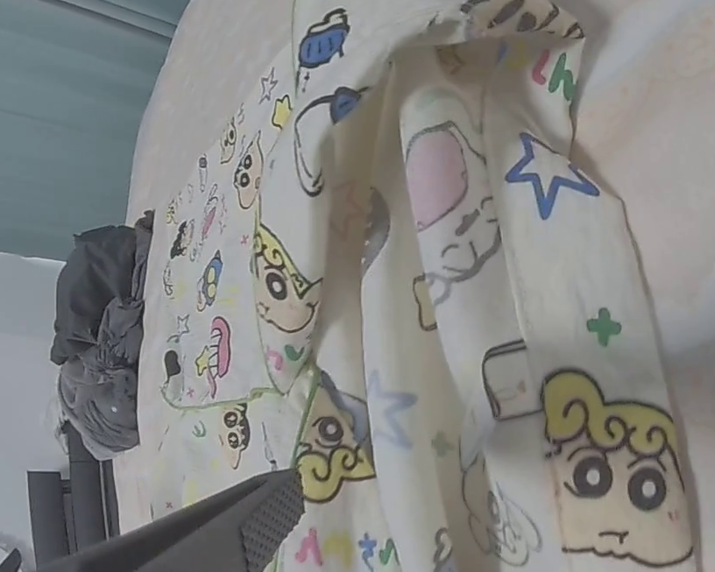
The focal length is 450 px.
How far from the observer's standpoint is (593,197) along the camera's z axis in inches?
3.93

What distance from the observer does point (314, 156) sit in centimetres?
11.5

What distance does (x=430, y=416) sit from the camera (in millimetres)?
126

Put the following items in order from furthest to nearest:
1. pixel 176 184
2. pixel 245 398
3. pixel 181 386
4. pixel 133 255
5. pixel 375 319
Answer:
1. pixel 133 255
2. pixel 176 184
3. pixel 181 386
4. pixel 245 398
5. pixel 375 319

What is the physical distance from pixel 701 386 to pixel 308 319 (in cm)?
11.9

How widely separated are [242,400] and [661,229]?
0.25 meters

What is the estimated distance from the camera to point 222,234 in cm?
35.7

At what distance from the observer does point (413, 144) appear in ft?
0.38

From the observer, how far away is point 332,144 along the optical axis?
11.4cm

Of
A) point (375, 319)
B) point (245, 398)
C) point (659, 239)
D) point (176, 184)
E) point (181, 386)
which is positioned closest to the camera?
point (659, 239)

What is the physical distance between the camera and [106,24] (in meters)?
1.38

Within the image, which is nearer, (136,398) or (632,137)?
(632,137)

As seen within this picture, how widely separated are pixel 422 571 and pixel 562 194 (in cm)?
10.9

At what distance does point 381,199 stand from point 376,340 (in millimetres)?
42

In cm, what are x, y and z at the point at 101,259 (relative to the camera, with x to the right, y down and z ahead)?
(-48.4, -4.1, 84.0)

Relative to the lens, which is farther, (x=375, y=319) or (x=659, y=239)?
(x=375, y=319)

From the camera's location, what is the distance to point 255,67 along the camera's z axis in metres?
0.39

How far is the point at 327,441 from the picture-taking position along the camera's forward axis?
6.39 inches

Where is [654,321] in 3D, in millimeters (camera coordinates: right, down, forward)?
(66, 9, 88)

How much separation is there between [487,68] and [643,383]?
9.4cm

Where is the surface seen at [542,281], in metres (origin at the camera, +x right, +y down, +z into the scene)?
(0.044, -0.001, 0.102)

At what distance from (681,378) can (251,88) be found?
388mm

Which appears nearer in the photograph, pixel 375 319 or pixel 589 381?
pixel 589 381
